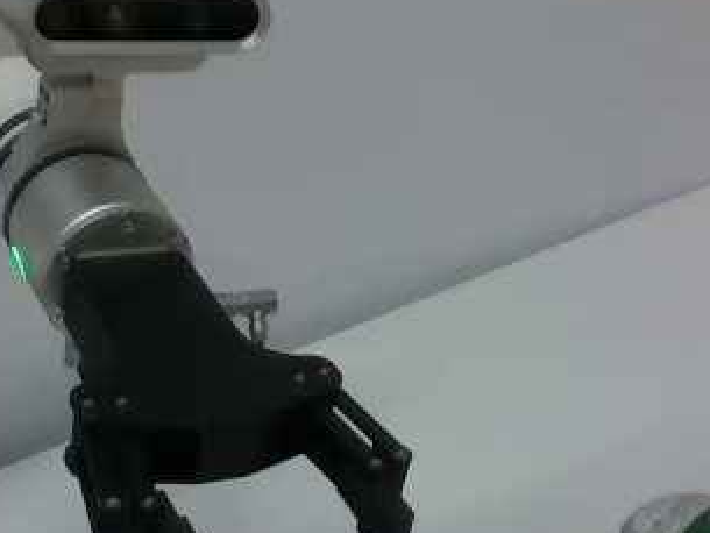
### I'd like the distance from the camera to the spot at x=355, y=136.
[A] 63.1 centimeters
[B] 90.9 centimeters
B

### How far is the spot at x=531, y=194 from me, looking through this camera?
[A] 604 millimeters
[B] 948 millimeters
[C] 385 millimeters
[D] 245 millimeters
B

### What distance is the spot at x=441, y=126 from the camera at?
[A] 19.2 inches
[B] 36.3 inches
B

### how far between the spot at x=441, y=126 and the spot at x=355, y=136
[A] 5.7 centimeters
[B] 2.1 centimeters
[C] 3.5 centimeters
A

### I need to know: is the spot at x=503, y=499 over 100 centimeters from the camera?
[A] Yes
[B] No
B

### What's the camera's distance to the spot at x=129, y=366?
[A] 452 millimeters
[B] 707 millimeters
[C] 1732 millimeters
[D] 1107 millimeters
A

